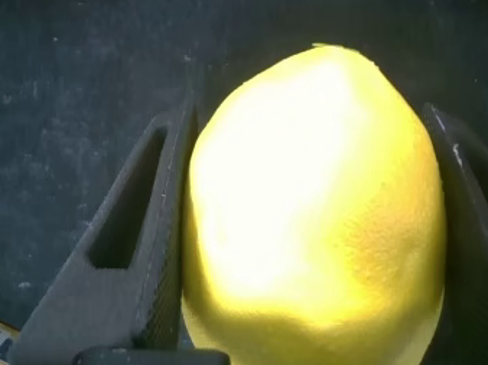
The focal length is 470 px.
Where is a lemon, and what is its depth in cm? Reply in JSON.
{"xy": [314, 234], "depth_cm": 9.0}
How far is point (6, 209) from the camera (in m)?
0.135
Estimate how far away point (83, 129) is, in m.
0.129
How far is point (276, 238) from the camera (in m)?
0.091
